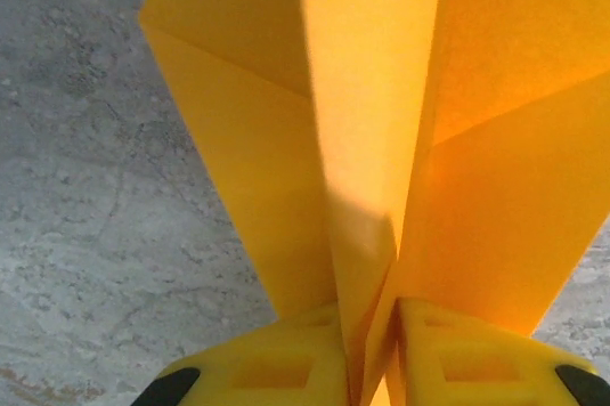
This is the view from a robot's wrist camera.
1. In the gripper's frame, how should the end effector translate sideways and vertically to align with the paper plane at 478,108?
Go 20 millimetres right and 42 millimetres up.
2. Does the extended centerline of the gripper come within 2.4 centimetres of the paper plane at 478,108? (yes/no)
no
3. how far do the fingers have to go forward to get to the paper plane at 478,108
15 millimetres ahead.
